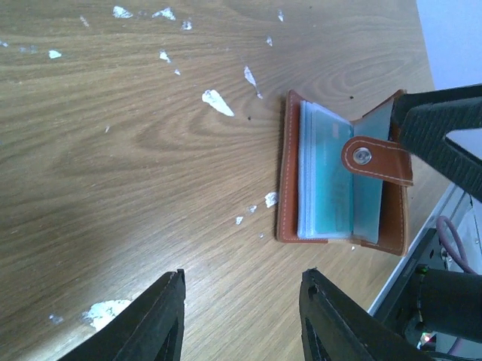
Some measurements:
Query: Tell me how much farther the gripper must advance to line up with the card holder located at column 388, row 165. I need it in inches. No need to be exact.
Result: That'd be 3 inches.
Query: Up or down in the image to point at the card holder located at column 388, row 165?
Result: Up in the wrist-cam view.
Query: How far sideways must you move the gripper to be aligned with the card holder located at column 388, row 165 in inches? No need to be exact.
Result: It comes to 3 inches right.
